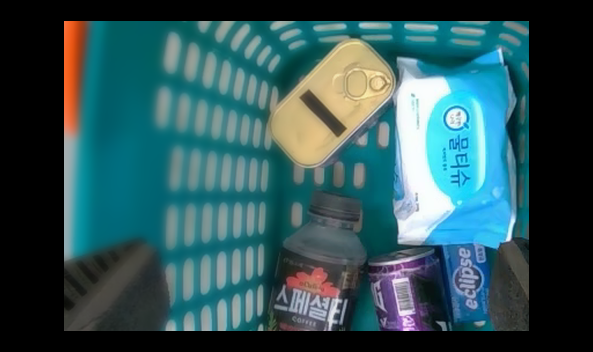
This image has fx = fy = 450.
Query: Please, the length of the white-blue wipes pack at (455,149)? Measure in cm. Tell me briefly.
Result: The longest visible dimension of the white-blue wipes pack at (455,149) is 13.5 cm.
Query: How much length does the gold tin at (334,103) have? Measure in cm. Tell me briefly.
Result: Lengthwise, the gold tin at (334,103) comes in at around 10.1 cm.
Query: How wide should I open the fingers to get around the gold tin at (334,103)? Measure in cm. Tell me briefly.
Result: Edge to edge, the gold tin at (334,103) spans 5.9 cm.
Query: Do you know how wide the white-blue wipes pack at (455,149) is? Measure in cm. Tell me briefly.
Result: The white-blue wipes pack at (455,149) has a width of 8.4 cm.
